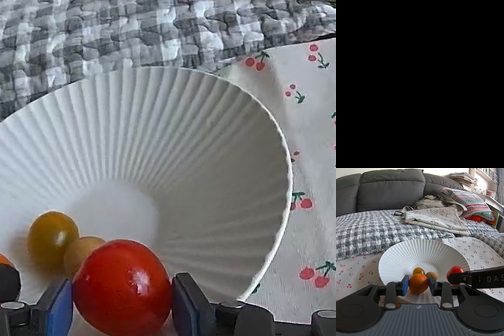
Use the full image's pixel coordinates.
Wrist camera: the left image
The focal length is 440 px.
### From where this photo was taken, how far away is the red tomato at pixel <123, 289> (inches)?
5.1 in

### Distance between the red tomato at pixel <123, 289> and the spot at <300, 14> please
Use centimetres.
25.3 cm

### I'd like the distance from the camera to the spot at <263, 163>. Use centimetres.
20.9 cm

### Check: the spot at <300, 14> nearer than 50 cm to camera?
yes

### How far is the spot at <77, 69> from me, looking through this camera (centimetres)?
33.2 cm

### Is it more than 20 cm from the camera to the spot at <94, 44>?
yes

